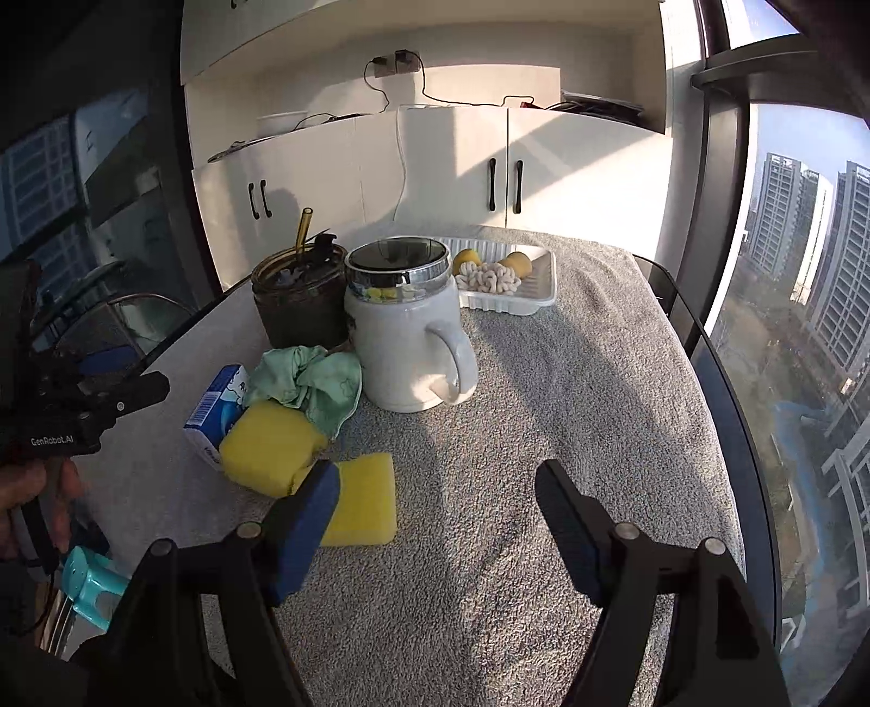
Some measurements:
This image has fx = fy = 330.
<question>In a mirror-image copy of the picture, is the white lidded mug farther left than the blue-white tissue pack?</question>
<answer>Yes</answer>
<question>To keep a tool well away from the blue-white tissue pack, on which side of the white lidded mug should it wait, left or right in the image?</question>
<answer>Right</answer>
